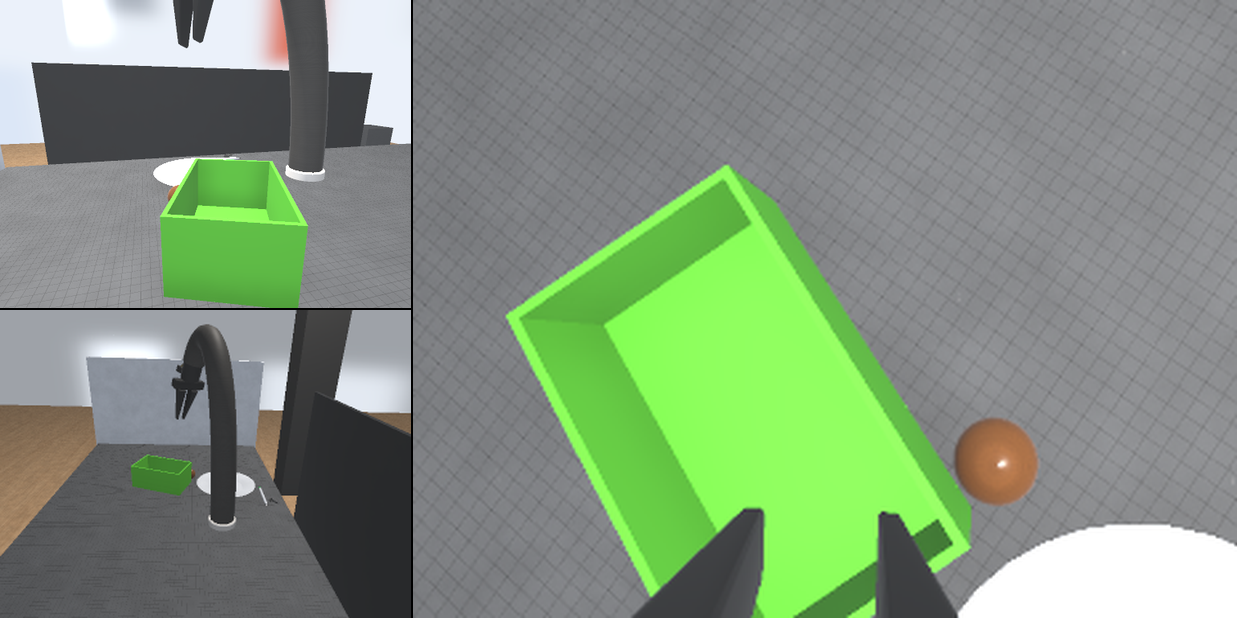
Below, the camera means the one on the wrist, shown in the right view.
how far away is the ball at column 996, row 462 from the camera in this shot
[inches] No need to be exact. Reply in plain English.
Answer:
In this image, the depth of the ball at column 996, row 462 is roughly 14 inches.
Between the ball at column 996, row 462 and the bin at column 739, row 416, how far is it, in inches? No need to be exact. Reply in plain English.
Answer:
The actual distance between the bin at column 739, row 416 and the ball at column 996, row 462 is close to 6 inches.
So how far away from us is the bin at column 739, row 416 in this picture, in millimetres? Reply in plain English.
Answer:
In camera coordinates, the bin at column 739, row 416 has a depth of 435 millimetres.
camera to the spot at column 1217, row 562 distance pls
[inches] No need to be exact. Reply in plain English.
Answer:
The camera is separated from the spot at column 1217, row 562 by 15 inches.
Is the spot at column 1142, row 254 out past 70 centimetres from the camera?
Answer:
No.
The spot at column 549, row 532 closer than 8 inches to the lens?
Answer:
No.
